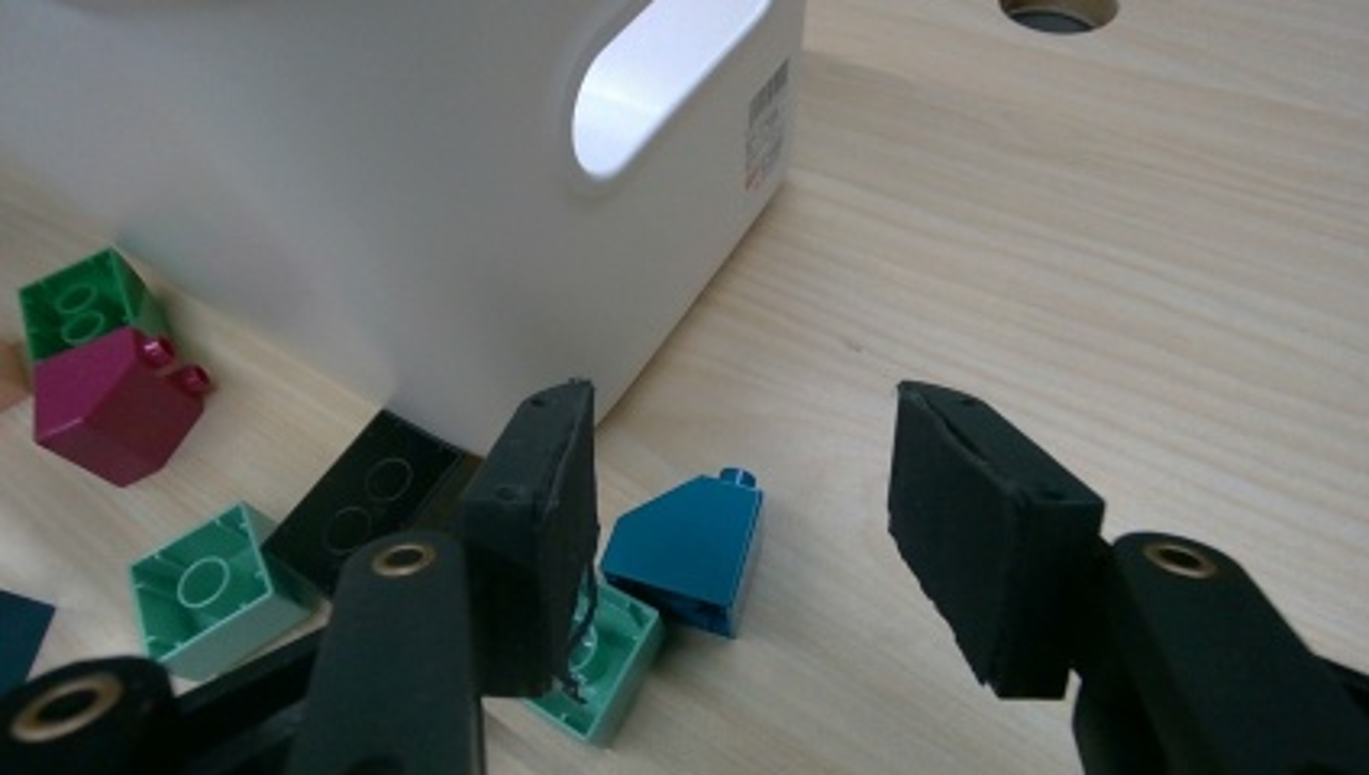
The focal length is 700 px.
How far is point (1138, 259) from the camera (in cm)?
23.0
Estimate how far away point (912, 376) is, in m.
0.215
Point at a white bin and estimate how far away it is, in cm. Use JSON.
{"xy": [372, 179], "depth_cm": 10.7}
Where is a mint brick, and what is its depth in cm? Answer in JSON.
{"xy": [605, 657], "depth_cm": 16.4}
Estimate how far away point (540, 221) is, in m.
0.134
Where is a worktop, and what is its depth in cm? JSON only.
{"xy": [1131, 276], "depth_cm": 22.8}
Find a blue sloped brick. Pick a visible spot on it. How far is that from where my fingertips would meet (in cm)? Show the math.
Where the fingertips would meet: pixel (738, 427), depth ≈ 11.2 cm
Blue sloped brick: pixel (686, 547), depth ≈ 16.2 cm
Ahead = object depth - fingertip depth = 16.2 - 11.2 = 5.0 cm
Right of the fingertips ≈ -0.8 cm
Down from the fingertips ≈ 3.0 cm
Straight-line distance = sqrt(ahead^2 + right^2 + down^2) = sqrt(5.0^2 + (-0.8)^2 + 3.0^2) = 5.9 cm
